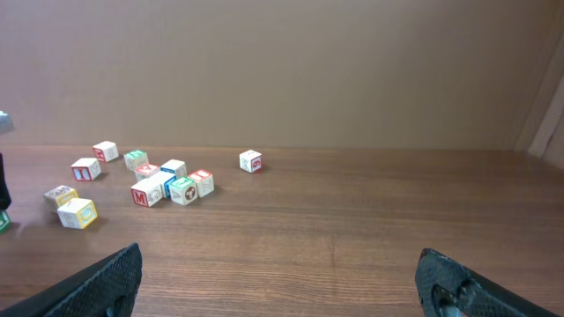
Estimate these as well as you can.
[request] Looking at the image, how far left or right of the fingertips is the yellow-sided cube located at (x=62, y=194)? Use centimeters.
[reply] 31.5 cm left
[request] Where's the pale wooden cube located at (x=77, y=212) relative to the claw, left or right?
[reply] left
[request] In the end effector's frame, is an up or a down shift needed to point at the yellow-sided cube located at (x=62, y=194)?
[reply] down
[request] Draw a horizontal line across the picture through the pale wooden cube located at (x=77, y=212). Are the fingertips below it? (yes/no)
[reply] yes
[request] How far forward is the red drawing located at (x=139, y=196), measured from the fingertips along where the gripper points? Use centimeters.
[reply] about 29.2 cm
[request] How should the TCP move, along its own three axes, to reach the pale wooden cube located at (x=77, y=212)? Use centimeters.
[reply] 26.9 cm left, 15.0 cm down, 23.6 cm forward
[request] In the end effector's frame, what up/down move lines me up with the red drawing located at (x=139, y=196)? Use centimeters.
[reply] 16.0 cm down
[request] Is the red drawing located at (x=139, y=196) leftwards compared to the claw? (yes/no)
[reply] yes
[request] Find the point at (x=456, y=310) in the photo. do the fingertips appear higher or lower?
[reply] higher
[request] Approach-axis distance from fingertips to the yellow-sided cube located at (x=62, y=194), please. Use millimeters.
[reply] about 275 mm
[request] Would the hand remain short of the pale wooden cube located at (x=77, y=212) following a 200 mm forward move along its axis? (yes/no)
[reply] yes
